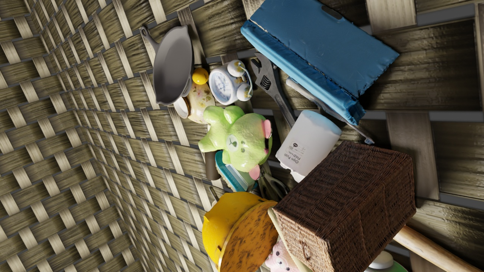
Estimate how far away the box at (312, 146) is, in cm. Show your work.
Edge pixels: (330, 120), (293, 177)
True span across the view ≈ 12.2 cm
Span in the image = sqrt((330 - 293)^2 + (177 - 120)^2) = 68 px
Focal length ≈ 350 px
Depth = focal length * true span / span in the image = 350 * 12.2 / 68 = 62.8 cm
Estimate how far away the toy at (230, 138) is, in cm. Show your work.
Edge pixels: (203, 116), (271, 147)
True span across the view ≈ 16.4 cm
Span in the image = sqrt((271 - 203)^2 + (147 - 116)^2) = 75 px
Depth = focal length * true span / span in the image = 350 * 16.4 / 75 = 76.5 cm
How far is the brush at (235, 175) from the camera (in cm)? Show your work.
Edge pixels: (216, 153), (251, 190)
True span across the view ≈ 13.1 cm
Span in the image = sqrt((251 - 216)^2 + (190 - 153)^2) = 51 px
Depth = focal length * true span / span in the image = 350 * 13.1 / 51 = 89.9 cm
